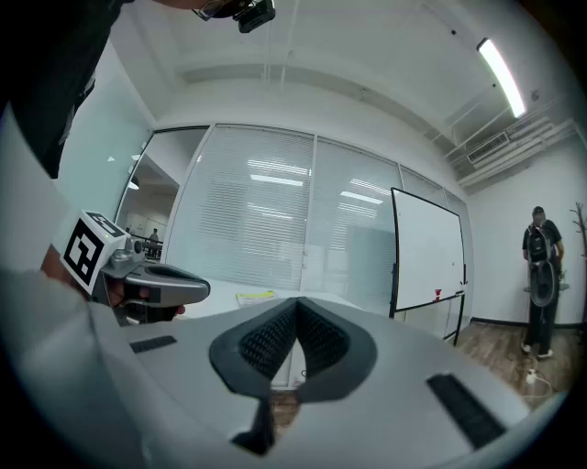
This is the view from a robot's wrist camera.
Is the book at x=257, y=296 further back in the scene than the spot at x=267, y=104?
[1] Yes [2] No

2

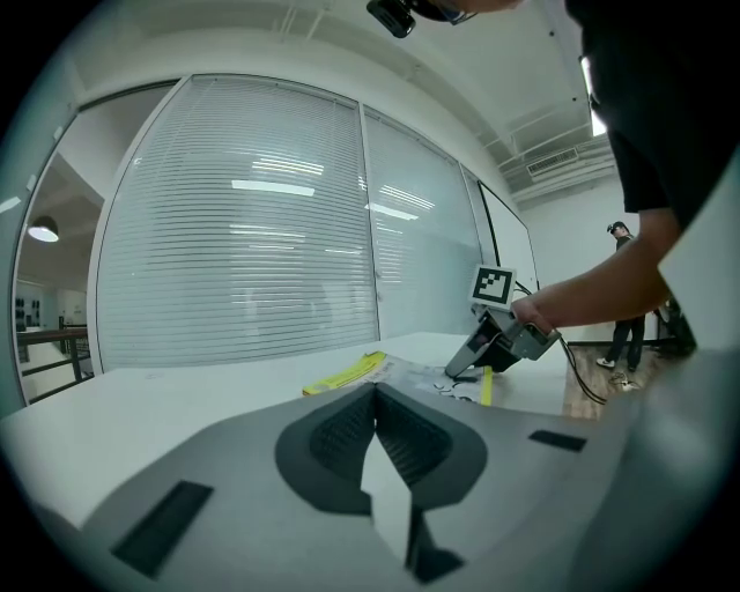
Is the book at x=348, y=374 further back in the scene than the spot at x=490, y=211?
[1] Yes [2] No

2

